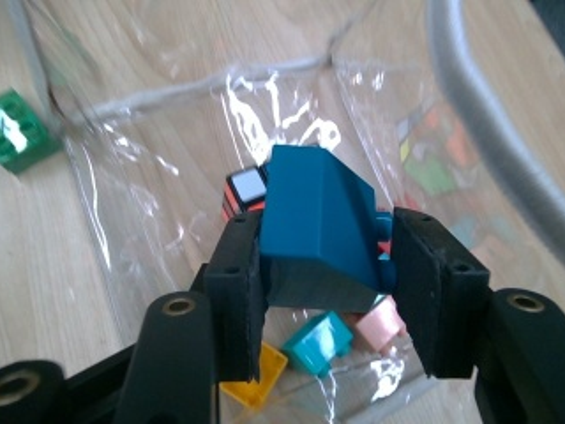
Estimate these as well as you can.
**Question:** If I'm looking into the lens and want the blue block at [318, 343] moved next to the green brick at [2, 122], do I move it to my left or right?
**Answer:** right

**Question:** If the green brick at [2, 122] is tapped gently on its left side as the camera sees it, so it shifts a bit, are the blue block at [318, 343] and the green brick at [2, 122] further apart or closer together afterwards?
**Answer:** closer together

